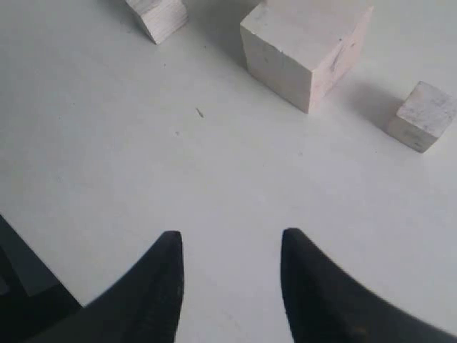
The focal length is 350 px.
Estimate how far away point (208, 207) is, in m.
0.343
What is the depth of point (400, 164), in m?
0.323
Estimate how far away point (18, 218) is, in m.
0.377
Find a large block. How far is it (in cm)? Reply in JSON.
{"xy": [302, 44], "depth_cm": 29.1}
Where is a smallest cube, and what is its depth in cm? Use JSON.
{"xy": [427, 112], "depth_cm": 29.5}
